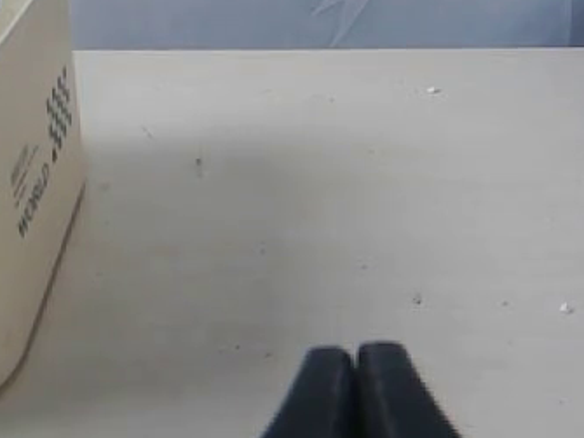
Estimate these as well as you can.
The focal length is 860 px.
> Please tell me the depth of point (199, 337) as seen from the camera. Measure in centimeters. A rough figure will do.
Approximately 41 cm.
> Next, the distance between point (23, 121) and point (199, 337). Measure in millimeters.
About 126 mm apart.
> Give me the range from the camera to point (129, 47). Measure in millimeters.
That's 818 mm.
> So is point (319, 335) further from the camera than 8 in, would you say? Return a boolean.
true
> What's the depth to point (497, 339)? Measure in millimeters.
About 399 mm from the camera.
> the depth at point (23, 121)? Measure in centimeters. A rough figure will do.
37 cm from the camera.
